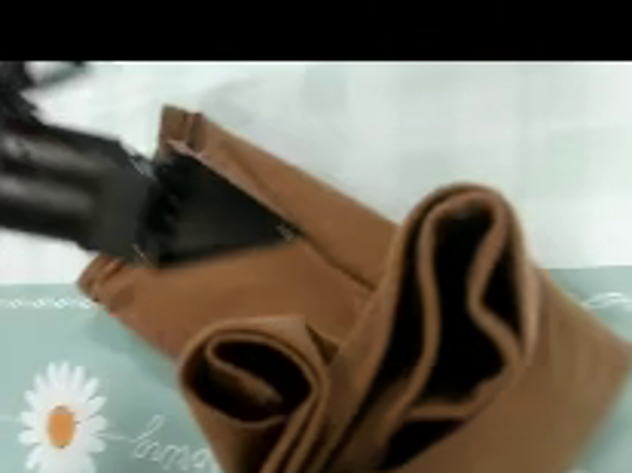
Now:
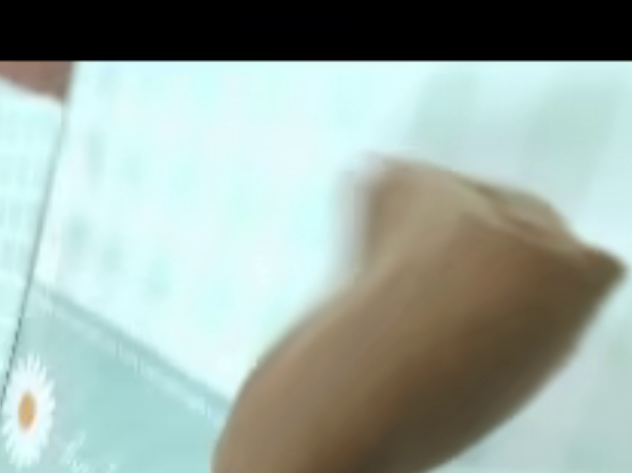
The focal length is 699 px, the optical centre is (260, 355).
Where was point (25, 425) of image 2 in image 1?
out of view
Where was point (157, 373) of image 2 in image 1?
[8, 290]
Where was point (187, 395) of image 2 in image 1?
[38, 290]
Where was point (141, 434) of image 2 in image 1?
[2, 346]
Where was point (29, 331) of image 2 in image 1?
out of view
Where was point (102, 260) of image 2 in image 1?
out of view
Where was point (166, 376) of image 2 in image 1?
[17, 287]
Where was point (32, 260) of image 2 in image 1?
out of view
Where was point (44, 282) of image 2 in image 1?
out of view
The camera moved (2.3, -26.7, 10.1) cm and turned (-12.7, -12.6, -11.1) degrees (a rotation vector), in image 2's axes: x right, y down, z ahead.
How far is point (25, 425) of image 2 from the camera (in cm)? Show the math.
Same point in image 1: out of view, so can't triangulate
Depth by eye ≈ 76.3 cm
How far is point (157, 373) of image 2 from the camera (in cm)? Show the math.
Same point in image 1: (8, 290)
Lens distortion: small
Corrected for the turn = (8, 290) rotated by (12.7, 12.6, 11.1) degrees = (195, 102)
Shift in y = 102 − 373 = -271 px
Pixels from centre = 102 − 355 = -253 px
Depth = (focal length × move down − pixels from centre × move ahead) / shift = (699 × (-26.7) − (-253) × 10.1) / (-271) = (-18663.3 − (-2555.3)) / (-271) = -16108 / (-271) = 59.4 cm
